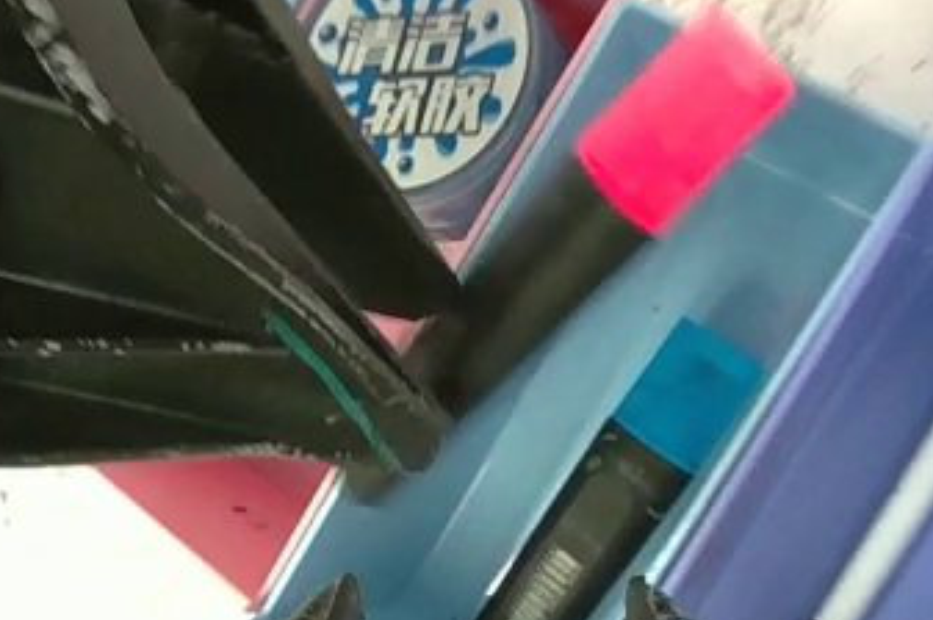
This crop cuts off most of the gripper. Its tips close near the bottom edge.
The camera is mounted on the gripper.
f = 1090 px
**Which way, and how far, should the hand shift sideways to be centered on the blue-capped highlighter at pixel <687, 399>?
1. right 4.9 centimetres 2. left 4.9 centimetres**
1. right 4.9 centimetres

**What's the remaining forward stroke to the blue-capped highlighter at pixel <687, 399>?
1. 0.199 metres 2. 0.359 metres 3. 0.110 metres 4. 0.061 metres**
3. 0.110 metres

